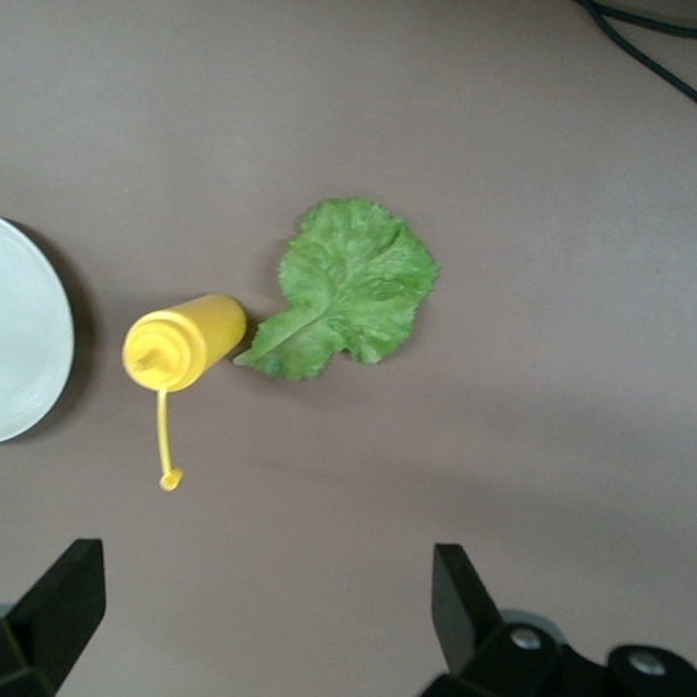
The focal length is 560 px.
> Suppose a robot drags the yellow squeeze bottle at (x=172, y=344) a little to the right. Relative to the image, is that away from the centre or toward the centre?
Toward the centre
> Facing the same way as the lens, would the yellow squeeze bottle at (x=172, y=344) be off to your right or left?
Left
